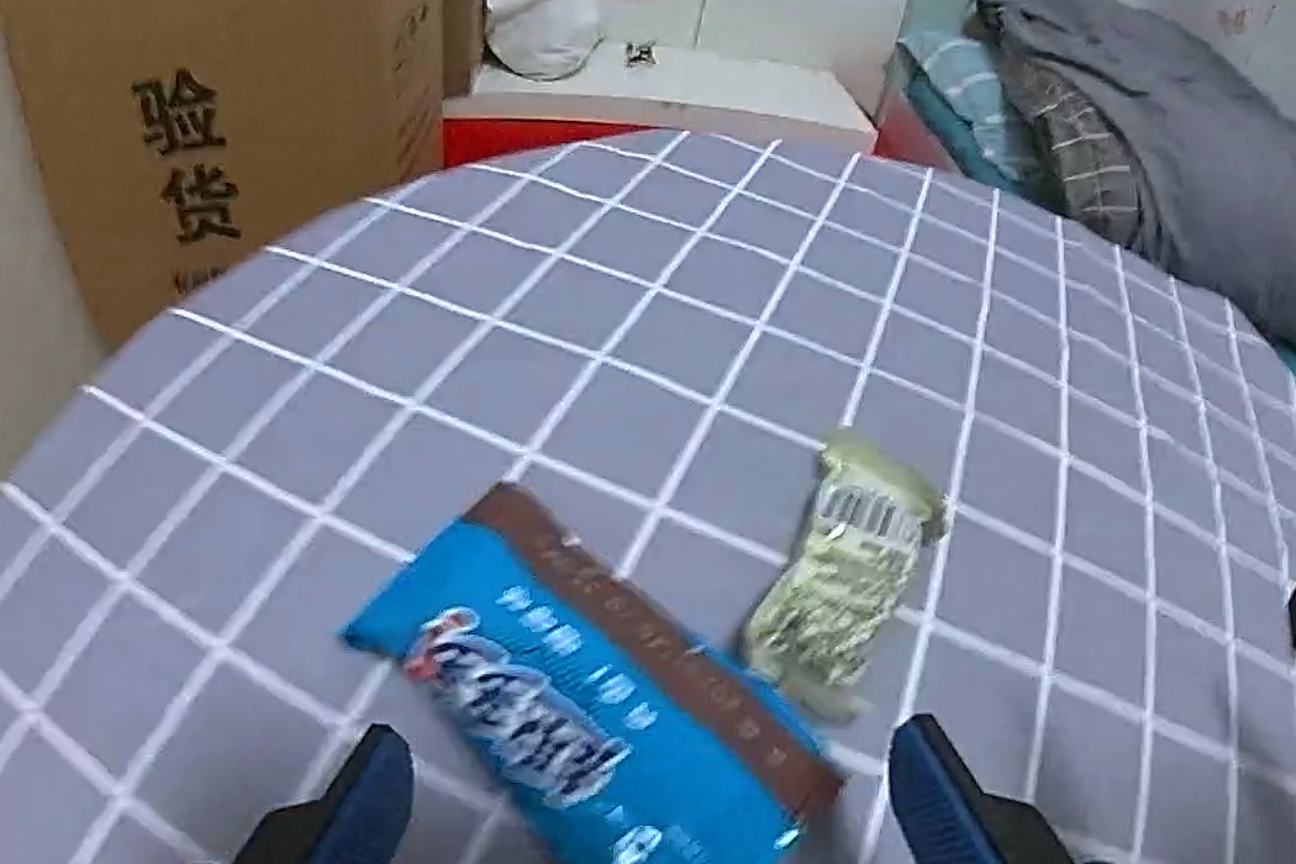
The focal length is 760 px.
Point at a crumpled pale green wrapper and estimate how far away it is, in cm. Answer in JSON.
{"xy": [846, 574], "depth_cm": 15.8}
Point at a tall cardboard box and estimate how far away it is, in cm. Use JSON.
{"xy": [235, 93], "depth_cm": 58.5}
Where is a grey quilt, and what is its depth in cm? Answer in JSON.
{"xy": [1197, 167], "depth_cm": 70.9}
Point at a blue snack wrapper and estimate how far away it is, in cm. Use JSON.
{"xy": [593, 722], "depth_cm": 12.3}
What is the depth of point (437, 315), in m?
0.199
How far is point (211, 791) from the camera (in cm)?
11.9
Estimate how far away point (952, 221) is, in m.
0.273
